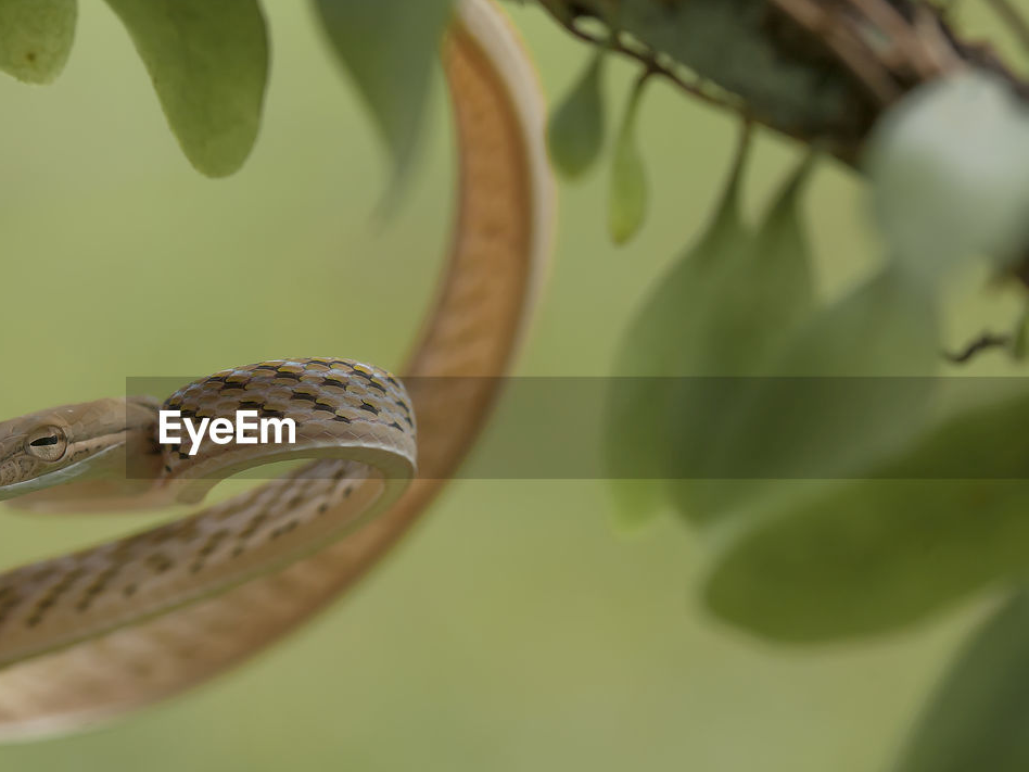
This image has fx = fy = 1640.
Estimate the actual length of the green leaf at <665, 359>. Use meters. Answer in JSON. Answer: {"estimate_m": 0.060}
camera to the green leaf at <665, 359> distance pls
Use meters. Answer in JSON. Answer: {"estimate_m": 0.245}
